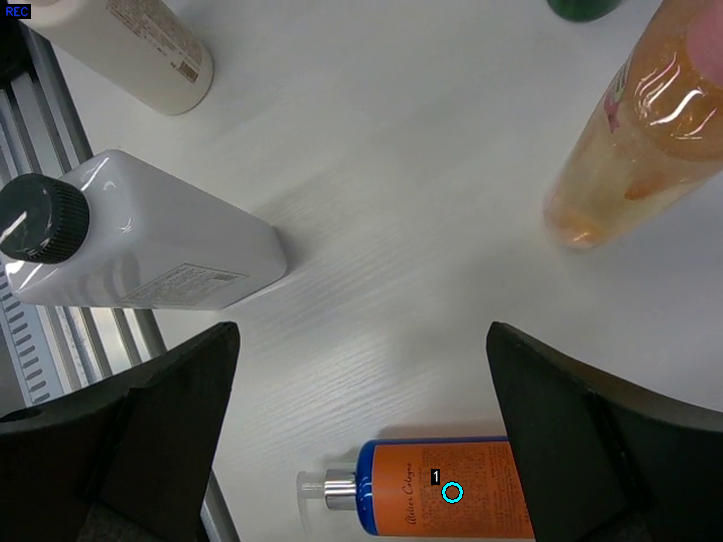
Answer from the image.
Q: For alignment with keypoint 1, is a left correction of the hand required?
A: No.
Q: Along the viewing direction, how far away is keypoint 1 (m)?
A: Somewhere near 0.246 m.
